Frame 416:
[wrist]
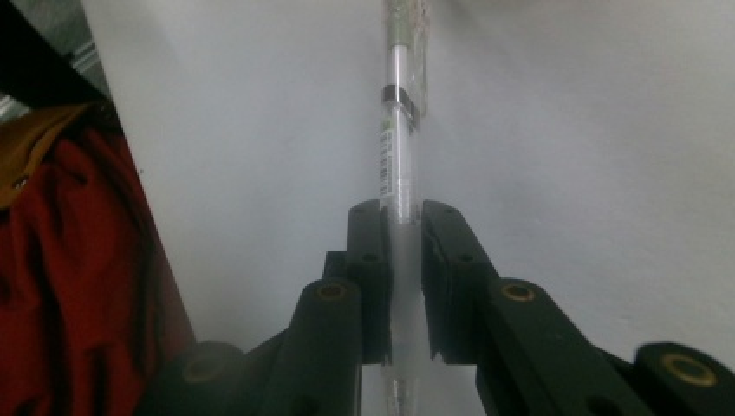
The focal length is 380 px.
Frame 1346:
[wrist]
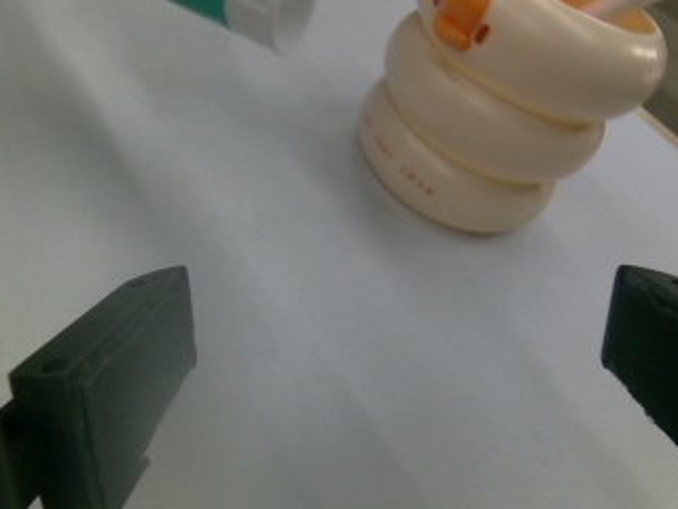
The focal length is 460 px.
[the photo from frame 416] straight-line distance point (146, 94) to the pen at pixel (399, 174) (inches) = 7.0
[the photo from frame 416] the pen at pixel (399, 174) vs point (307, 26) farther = point (307, 26)
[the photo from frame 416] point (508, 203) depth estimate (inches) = 5.8
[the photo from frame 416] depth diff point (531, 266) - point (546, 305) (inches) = 2.9
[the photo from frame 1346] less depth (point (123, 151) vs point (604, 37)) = point (604, 37)
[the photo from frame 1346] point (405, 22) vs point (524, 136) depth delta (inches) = 1.0
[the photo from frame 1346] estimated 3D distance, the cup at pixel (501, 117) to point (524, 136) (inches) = 0.5
